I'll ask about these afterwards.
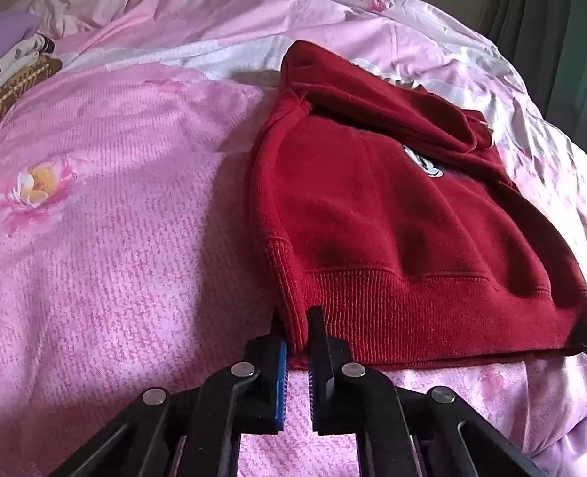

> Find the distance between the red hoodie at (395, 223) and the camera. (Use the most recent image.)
6.8 inches.
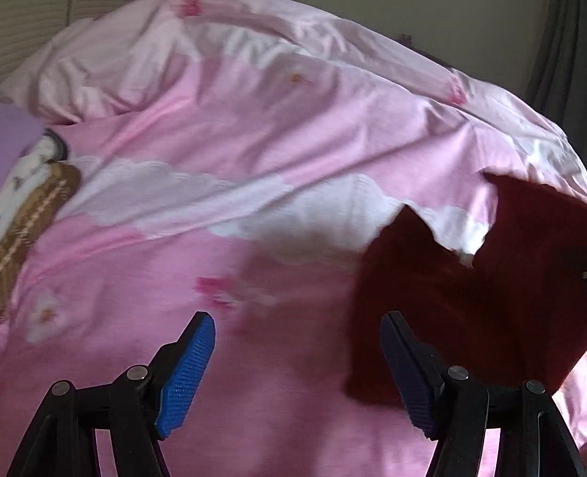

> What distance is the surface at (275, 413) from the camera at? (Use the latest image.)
7.0 inches.
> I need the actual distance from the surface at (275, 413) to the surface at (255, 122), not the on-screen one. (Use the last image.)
15.6 inches.
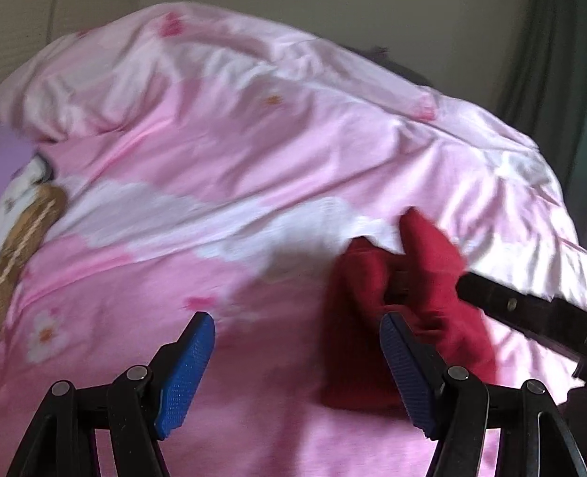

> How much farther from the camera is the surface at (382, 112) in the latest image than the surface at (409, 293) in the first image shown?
15.8 inches.
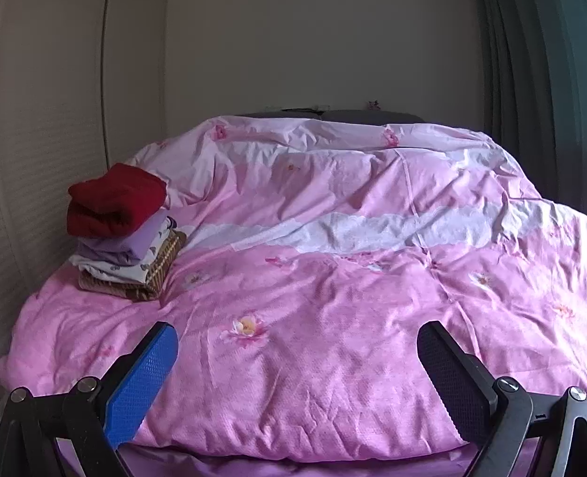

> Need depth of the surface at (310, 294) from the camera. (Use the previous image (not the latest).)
12.5 inches.
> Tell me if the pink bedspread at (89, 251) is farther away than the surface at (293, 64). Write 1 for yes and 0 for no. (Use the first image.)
0
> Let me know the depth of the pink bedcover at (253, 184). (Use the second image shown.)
13.4 inches.
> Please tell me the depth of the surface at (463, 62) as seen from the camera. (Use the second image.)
66.5 inches.
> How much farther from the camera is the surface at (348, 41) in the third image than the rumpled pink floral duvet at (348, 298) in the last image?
51.1 inches.
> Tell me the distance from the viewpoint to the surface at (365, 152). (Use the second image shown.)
16.4 inches.
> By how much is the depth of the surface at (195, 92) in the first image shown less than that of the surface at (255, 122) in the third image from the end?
6.4 inches.
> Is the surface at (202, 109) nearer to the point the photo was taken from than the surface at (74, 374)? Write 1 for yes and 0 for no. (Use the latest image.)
0
